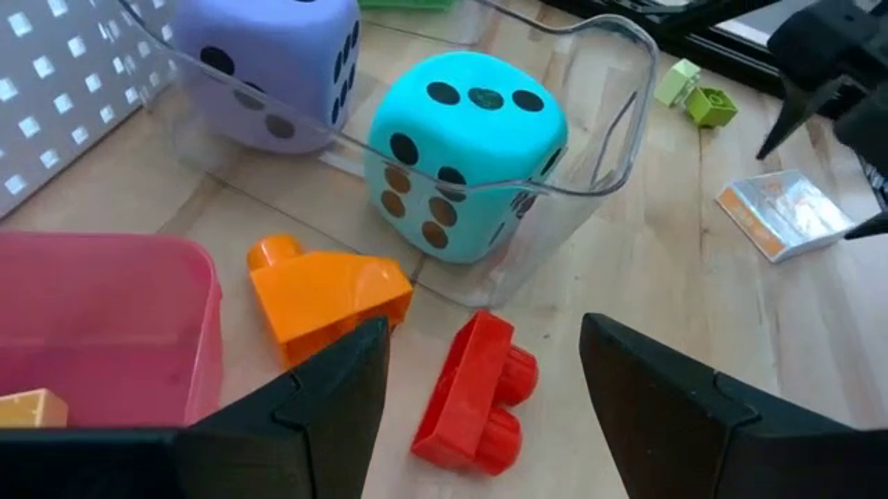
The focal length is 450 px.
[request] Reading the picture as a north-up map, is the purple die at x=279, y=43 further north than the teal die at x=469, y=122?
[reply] yes
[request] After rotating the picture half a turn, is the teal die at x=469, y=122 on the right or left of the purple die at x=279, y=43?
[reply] left
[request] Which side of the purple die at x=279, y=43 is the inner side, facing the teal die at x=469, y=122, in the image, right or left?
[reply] right
